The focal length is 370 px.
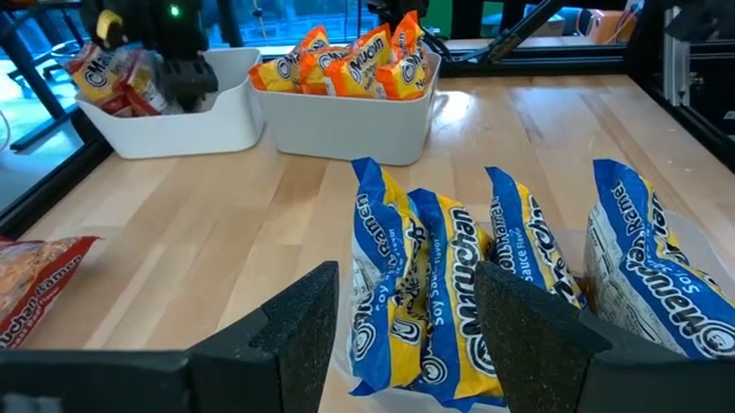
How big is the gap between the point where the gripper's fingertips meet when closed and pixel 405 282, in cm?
8.9

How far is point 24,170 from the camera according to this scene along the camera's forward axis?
205.9 cm

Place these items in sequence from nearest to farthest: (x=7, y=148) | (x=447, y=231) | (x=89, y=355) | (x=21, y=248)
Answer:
(x=89, y=355) < (x=447, y=231) < (x=21, y=248) < (x=7, y=148)

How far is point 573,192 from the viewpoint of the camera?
1.200 ft

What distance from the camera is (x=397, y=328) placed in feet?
0.534

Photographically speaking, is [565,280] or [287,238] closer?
[565,280]

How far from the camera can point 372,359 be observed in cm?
14.6

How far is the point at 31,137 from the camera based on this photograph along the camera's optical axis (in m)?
2.298

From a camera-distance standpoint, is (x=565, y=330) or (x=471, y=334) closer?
(x=565, y=330)

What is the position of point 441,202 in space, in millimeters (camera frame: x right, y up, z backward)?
(43, 5, -226)

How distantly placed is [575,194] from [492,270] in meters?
0.316

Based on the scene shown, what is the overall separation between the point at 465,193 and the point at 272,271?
20.1 cm

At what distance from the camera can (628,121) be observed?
1.508 ft

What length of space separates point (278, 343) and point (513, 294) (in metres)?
0.051

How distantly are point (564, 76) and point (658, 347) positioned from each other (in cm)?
60.8

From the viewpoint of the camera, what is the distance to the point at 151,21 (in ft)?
1.283

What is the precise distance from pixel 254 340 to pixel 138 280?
31.2 cm

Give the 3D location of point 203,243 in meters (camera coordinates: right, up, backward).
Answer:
(-0.154, -0.031, -0.343)

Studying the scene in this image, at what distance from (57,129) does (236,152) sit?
2755 millimetres

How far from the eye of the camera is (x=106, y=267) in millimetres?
328

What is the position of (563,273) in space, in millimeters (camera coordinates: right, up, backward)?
(91, -30, -175)

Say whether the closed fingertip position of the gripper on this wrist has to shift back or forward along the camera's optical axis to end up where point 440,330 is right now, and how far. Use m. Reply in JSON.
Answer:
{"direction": "forward", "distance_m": 0.061}

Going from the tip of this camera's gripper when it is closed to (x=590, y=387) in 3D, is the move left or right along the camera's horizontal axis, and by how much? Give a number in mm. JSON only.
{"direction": "right", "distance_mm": 24}

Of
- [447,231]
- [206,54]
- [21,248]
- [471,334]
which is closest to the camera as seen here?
[471,334]

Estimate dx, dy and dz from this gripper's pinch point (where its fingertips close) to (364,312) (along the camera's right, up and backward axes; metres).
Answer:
(-0.013, -0.028, -0.062)

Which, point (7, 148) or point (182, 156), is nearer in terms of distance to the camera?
point (182, 156)

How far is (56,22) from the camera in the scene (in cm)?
305.3
